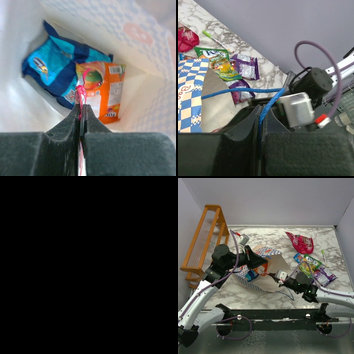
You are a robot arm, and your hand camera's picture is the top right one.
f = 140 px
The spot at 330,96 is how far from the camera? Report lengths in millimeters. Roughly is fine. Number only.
855
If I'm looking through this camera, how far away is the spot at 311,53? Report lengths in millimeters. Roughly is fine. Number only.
750
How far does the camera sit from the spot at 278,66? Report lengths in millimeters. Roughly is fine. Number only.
864
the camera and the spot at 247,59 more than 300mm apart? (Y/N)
Y.
